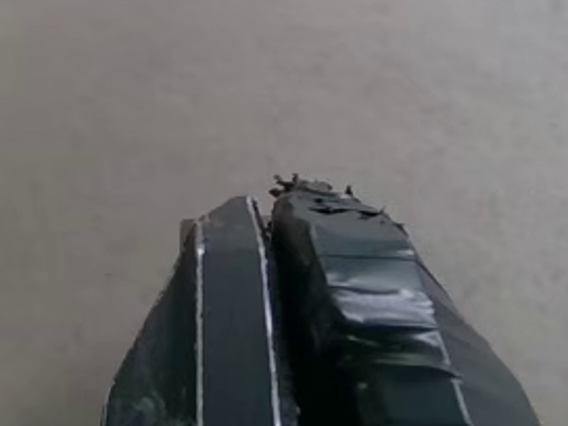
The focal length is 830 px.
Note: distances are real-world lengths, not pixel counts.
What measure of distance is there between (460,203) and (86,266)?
0.06 meters

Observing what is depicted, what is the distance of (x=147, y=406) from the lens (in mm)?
64

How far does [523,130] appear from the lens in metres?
0.15

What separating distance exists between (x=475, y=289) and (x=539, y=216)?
2.0 cm

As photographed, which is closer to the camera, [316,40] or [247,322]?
[247,322]

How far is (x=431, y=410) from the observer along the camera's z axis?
63mm

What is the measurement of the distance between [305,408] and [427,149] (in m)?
0.09

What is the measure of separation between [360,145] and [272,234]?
0.07 metres

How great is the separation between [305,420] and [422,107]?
0.318 ft

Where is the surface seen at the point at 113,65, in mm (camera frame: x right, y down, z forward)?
(-34, -29, 161)

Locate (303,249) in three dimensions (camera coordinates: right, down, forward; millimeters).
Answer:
(2, 3, 78)

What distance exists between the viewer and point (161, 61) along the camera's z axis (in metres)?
0.16

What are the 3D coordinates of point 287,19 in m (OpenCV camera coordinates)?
(0.001, -0.041, 0.173)

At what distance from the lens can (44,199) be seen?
135 millimetres

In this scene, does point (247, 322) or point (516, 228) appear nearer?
point (247, 322)

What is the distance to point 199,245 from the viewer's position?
0.259ft

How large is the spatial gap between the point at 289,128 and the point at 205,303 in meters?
0.08

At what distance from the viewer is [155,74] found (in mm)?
159

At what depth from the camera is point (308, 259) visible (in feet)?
0.25

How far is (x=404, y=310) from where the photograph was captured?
0.232 feet
